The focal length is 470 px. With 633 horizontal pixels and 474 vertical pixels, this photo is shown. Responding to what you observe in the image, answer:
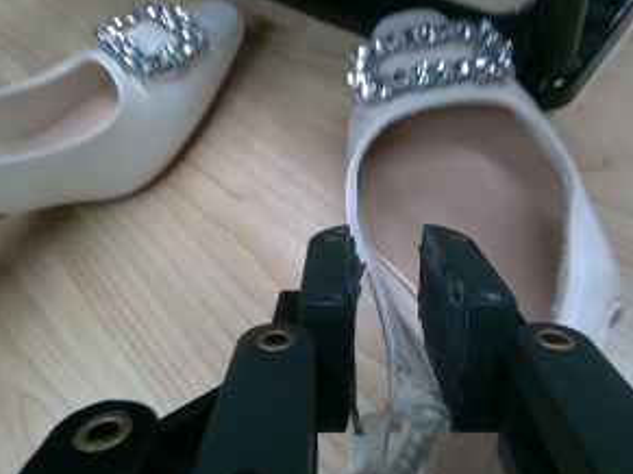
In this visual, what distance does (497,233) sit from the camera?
16.4 centimetres

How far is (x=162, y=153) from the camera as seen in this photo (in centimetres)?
22.5

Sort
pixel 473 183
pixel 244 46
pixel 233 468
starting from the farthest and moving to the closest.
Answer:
pixel 244 46, pixel 473 183, pixel 233 468

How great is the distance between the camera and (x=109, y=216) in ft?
0.790

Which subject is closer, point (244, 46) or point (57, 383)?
point (57, 383)

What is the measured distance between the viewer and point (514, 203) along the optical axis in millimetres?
163

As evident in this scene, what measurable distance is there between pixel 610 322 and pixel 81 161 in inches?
8.32

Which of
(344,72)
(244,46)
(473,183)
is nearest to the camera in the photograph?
(473,183)

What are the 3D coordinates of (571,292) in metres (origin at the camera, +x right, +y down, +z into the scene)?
(0.070, 0.015, 0.125)

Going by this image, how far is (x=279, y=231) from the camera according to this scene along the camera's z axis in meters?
0.205

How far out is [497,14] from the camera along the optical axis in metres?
0.199

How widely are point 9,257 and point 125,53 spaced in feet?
0.404

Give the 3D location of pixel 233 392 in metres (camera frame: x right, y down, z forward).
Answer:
(-0.011, 0.020, 0.062)

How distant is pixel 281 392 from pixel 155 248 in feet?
0.578

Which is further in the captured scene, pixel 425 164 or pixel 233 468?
pixel 425 164

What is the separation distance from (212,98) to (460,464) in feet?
0.635

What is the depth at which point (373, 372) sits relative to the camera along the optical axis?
167mm

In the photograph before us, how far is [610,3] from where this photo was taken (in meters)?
0.187

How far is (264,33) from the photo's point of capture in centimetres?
26.1

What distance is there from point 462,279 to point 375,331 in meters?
0.097

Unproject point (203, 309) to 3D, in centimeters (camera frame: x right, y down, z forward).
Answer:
(-4.7, 3.1, 20.1)

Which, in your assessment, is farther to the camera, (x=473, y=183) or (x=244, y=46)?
(x=244, y=46)

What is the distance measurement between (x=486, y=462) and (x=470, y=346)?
3.15 inches
